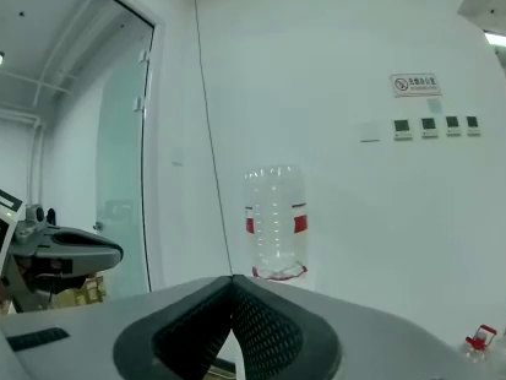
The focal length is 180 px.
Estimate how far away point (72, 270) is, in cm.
15.9
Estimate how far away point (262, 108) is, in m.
0.91
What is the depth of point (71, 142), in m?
2.06
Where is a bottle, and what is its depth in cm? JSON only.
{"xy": [276, 222], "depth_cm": 64.1}
